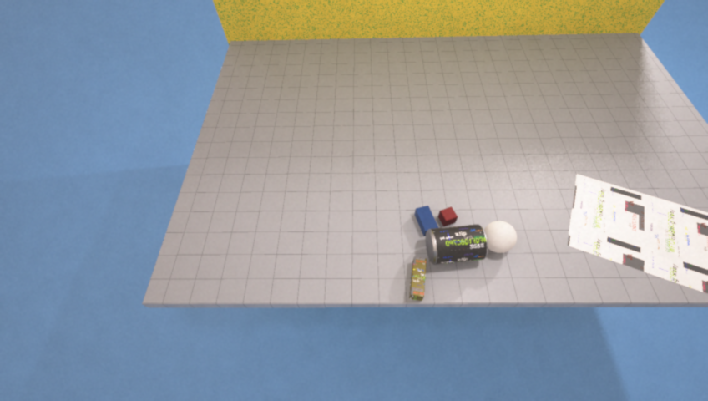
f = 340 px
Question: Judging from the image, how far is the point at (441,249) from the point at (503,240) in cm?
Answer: Approximately 13.1 cm.

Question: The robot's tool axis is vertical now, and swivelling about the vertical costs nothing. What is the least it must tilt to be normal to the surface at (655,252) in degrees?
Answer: Approximately 0 degrees.

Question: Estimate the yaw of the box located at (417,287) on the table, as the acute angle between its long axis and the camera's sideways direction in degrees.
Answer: Approximately 80 degrees.

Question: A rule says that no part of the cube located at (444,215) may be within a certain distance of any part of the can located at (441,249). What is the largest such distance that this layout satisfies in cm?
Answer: Approximately 2.4 cm.

